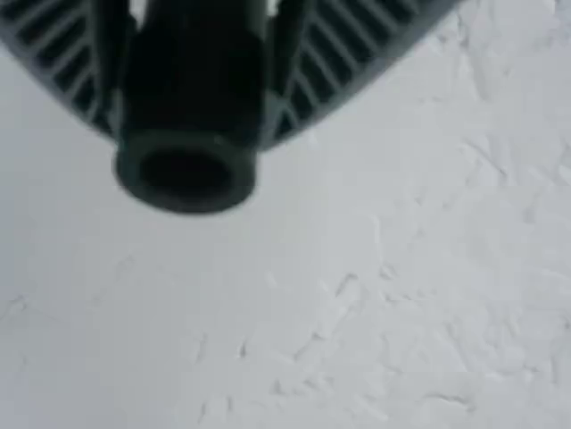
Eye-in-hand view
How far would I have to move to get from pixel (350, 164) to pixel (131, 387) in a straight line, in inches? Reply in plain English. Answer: The real-world distance between pixel (350, 164) and pixel (131, 387) is approximately 6.0 inches.
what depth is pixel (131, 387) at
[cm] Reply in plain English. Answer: The z-distance from the camera to pixel (131, 387) is 19.0 centimetres.
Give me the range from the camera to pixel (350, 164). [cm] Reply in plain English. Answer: The range from the camera to pixel (350, 164) is 21.1 centimetres.
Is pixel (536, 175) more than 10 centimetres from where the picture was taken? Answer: Yes.
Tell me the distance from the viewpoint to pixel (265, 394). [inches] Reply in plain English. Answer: From the viewpoint of this photo, pixel (265, 394) is 7.5 inches away.
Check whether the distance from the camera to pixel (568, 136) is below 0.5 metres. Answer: Yes.
